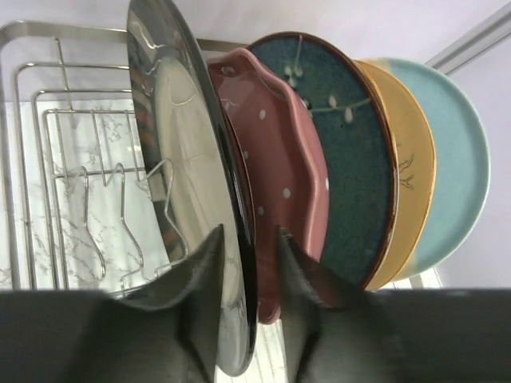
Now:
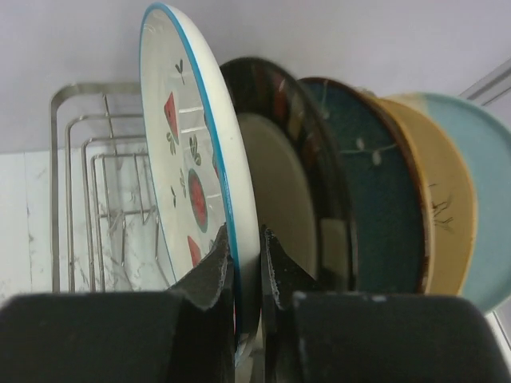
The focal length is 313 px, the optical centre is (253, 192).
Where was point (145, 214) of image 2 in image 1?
[107, 175]
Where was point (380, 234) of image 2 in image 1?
[350, 188]
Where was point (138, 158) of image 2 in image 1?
[97, 116]
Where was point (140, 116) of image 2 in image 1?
[98, 68]
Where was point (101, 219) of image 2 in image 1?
[57, 180]
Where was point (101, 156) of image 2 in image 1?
[53, 111]
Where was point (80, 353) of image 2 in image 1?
on the gripper
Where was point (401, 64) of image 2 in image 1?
[368, 30]
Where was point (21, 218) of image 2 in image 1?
out of view
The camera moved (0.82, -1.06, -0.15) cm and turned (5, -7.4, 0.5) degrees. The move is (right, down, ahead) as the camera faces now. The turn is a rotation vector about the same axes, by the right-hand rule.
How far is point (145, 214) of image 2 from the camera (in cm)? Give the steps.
Same point in image 1: (107, 175)
Lens distortion: small
Corrected for the turn = (107, 175) rotated by (-5, 7.4, -0.5) degrees = (154, 204)
Parallax in y = 204 - 214 = -10 px
Pixels from centre = 204 - 192 = 12 px
Depth = (focal length · move down - pixels from centre · move ahead) / parallax = (313 · (-1.06) - 12 · (-0.15)) / (-10) = (-331.78 - (-1.8)) / (-10) = -329.98 / (-10) = 33.0 cm
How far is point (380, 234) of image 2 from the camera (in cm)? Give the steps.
Same point in image 1: (350, 188)
Lens distortion: small
Corrected for the turn = (350, 188) rotated by (-5, 7.4, -0.5) degrees = (397, 215)
Parallax in y = 215 - 234 = -19 px
Pixels from centre = 215 - 192 = 23 px
Depth = (focal length · move down - pixels from centre · move ahead) / parallax = (313 · (-1.06) - 23 · (-0.15)) / (-19) = (-331.78 - (-3.45)) / (-19) = -328.33 / (-19) = 17.3 cm
